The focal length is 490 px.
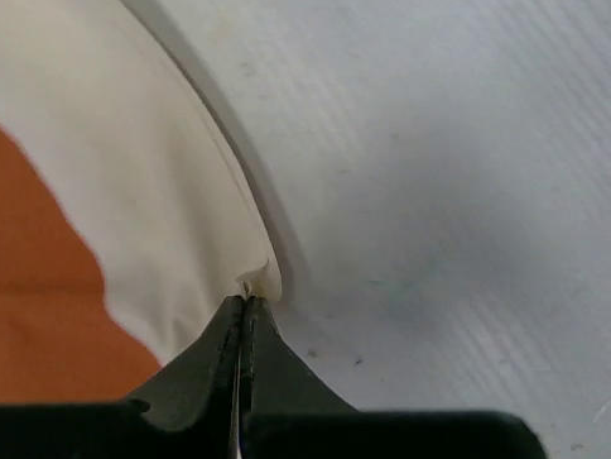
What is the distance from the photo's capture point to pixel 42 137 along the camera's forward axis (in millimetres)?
165

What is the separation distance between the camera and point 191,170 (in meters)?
0.156

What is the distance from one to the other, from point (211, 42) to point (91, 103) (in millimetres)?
46

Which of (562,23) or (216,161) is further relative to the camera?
(216,161)

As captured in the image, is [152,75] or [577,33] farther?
[152,75]

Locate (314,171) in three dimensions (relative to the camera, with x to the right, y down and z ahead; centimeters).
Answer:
(0.3, -1.7, 14.9)

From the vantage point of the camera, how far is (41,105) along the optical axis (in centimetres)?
16.2

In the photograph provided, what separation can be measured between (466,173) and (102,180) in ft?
0.380

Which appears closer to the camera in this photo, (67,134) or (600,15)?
(600,15)

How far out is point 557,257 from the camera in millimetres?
138

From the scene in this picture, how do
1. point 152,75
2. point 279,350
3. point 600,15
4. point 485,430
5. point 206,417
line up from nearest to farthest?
1. point 485,430
2. point 206,417
3. point 279,350
4. point 600,15
5. point 152,75

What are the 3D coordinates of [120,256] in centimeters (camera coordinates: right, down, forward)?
(-6.5, 0.9, 16.8)

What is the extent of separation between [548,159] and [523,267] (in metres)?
0.030

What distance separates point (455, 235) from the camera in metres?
0.143

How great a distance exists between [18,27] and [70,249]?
0.254 feet

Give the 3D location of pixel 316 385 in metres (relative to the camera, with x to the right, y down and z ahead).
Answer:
(0.002, 0.026, 0.084)

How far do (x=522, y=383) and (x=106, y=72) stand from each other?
0.524ft

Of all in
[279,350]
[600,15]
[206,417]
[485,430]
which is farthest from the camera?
[600,15]

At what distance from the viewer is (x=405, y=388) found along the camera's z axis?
0.160 meters

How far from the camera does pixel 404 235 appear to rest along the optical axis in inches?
5.79

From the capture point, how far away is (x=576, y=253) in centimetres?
13.7

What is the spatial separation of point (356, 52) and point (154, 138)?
6.8cm

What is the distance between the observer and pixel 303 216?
15.3cm
